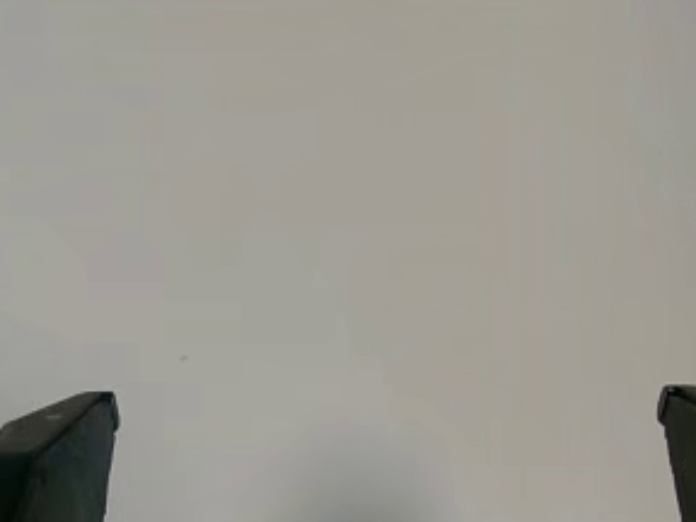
From the point at (530, 199), how far is the point at (615, 167), in inches? 1.1 inches
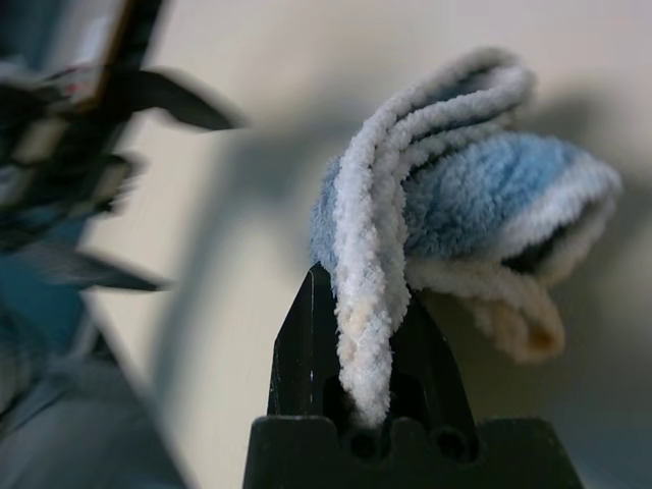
From the cloth near (449, 194), how far is the point at (494, 325), in inches? 1.6 inches
